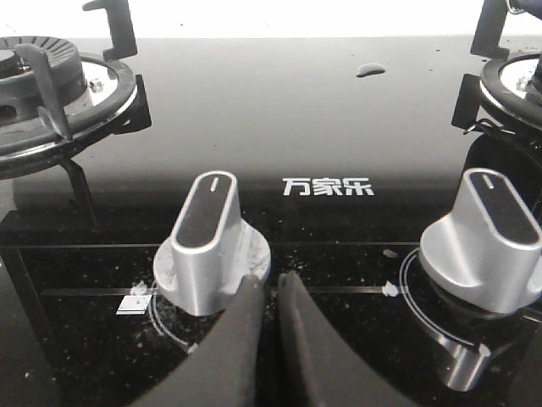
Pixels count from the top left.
**Question:** I'm trying to aim at the silver knob at <207, 242> — tell me the sideways and up/down shift. Measure in cm.
**Answer:** 1.8 cm left, then 1.2 cm up

**Question:** How far does the TCP still need to travel forward to reach the level of the silver knob at <207, 242> (cm)?
**Answer:** 1.4 cm

